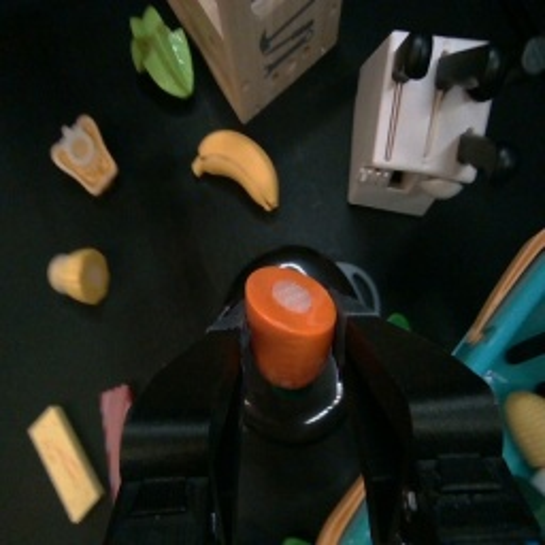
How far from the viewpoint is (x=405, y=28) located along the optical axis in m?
0.395

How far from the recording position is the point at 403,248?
33.8cm

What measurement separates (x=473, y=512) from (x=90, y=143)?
379 mm

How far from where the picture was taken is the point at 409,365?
0.086 m

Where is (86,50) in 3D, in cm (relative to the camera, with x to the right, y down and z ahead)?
(-22.6, -19.9, 39.8)

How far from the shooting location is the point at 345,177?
0.356 m

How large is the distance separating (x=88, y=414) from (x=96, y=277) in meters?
0.095

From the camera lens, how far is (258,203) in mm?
331

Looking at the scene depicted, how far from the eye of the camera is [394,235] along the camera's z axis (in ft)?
1.118

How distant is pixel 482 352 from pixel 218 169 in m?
0.257

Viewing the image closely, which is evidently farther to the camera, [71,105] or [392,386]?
[71,105]

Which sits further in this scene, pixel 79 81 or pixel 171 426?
pixel 79 81

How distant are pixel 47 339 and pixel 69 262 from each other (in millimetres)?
72

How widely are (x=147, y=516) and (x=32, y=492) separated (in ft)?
1.033

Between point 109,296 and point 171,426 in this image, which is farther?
point 109,296

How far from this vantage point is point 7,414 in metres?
0.309

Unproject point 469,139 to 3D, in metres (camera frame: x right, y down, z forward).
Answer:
(0.135, -0.068, 0.229)

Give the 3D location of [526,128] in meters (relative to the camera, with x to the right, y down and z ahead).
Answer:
(0.278, -0.118, 0.364)

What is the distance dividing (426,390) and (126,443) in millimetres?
67

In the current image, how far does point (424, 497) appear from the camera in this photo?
0.224ft

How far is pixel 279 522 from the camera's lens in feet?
0.935
